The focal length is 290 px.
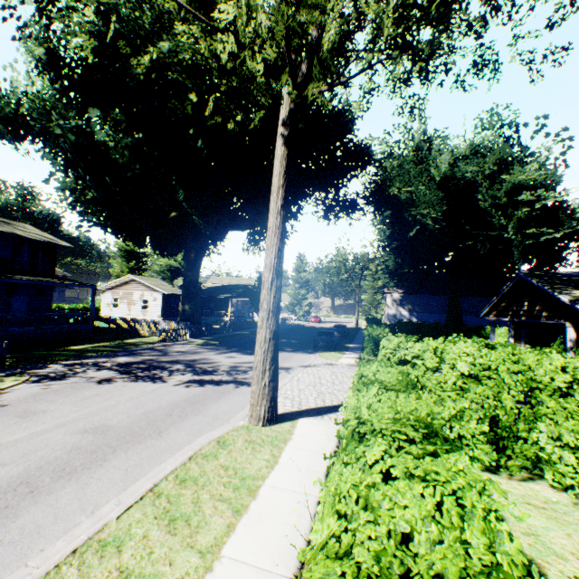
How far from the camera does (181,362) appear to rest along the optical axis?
671 inches

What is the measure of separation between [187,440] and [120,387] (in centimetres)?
577

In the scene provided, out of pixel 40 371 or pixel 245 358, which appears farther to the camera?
pixel 245 358

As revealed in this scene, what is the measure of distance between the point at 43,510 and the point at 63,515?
401 millimetres

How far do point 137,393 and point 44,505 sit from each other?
20.3ft

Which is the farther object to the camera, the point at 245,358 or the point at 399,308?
the point at 399,308

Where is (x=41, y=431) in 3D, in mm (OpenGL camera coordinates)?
(-6635, -3783, -7734)

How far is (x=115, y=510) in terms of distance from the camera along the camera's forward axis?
488 cm

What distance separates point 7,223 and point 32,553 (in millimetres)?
31323

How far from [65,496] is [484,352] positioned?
9408 millimetres

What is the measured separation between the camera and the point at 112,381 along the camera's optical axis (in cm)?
1250

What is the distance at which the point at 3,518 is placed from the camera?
15.5 ft

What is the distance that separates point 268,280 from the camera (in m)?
8.95

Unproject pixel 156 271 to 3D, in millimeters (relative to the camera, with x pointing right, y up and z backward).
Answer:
(-21088, 2788, -45750)

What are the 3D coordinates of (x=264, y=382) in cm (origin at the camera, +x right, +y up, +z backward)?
(-74, -276, -862)

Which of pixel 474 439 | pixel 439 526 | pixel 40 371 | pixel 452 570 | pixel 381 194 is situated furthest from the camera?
pixel 381 194

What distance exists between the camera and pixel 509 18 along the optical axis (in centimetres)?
1031

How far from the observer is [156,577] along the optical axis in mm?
3746

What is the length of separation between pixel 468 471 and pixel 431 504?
683 millimetres

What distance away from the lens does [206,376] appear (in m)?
14.1

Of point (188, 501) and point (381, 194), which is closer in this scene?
point (188, 501)

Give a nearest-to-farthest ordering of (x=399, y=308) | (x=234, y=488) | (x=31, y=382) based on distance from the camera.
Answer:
(x=234, y=488) < (x=31, y=382) < (x=399, y=308)

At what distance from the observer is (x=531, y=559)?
14.6 ft
